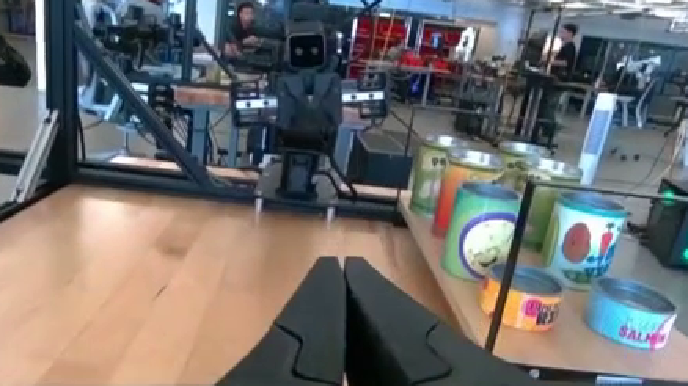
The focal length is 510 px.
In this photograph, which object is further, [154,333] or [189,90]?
[189,90]

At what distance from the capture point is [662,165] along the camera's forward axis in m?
4.890

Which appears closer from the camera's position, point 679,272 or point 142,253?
point 142,253

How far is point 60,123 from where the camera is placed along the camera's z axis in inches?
28.42

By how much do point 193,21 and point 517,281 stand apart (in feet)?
7.390

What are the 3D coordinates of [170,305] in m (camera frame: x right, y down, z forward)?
(-0.164, 0.105, 0.463)

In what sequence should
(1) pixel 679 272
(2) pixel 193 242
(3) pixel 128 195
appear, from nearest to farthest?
(2) pixel 193 242 < (3) pixel 128 195 < (1) pixel 679 272

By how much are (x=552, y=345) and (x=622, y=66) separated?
5.394m

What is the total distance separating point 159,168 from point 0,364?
1.640 feet

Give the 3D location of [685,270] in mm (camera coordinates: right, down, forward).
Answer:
(2218, 508, 3489)

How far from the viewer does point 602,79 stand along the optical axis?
198.03 inches

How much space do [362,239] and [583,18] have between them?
5.233m

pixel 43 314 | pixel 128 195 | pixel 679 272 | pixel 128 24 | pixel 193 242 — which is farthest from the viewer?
pixel 679 272

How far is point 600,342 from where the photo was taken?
1.395 feet

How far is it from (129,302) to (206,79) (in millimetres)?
1947

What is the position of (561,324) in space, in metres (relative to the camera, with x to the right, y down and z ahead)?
(0.183, 0.112, 0.447)

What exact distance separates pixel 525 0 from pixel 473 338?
5291mm

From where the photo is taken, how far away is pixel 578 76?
202.56 inches

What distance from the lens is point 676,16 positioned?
5020 millimetres

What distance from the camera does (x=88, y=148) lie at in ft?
3.352

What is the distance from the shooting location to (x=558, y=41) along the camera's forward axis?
16.530 ft

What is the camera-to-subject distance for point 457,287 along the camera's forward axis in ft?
1.598

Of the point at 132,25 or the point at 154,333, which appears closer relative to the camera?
the point at 154,333
